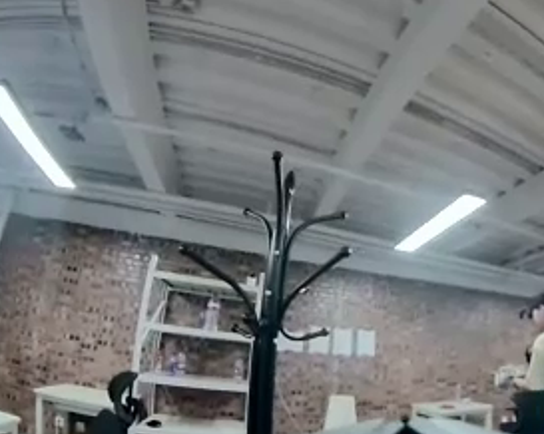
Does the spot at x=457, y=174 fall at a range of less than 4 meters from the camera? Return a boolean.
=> true
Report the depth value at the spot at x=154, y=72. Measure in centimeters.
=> 198.2 centimeters
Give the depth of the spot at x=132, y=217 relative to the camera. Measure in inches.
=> 124.9 inches
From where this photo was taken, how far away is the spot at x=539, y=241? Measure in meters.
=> 2.590 meters
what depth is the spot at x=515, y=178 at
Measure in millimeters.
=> 1969 millimeters
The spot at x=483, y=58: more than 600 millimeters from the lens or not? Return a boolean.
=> true
